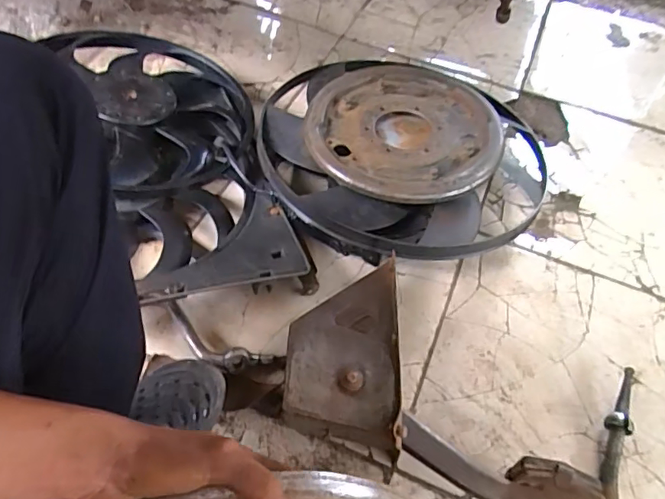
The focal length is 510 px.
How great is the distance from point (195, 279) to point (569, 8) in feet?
3.097

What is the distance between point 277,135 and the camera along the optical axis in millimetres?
769

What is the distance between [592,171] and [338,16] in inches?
23.09

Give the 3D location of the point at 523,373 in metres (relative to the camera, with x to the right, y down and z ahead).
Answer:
(0.252, 0.163, 0.674)

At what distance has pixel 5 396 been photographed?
31.2 cm

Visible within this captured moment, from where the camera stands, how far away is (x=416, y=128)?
771 millimetres

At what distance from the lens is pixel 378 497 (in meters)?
0.357

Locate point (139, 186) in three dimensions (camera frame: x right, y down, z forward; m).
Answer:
(-0.254, -0.083, 0.672)

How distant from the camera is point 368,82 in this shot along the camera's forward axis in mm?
800

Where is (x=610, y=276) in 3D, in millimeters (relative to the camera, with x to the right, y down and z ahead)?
(411, 40, 754)

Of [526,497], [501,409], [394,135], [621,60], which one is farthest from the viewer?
[621,60]

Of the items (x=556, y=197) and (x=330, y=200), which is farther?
(x=556, y=197)

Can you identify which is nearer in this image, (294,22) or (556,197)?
(556,197)

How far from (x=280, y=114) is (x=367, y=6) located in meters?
0.428

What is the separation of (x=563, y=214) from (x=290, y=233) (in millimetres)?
437

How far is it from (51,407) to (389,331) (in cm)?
37.9

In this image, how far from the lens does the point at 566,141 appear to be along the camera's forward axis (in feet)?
2.936

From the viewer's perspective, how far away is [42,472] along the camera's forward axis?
304mm

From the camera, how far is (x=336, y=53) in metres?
0.998

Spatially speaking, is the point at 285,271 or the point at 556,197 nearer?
the point at 285,271

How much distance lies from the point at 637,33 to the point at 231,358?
0.990m

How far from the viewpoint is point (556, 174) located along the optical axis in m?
0.849

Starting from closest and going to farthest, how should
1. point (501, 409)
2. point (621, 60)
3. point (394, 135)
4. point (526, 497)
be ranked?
point (526, 497) < point (501, 409) < point (394, 135) < point (621, 60)
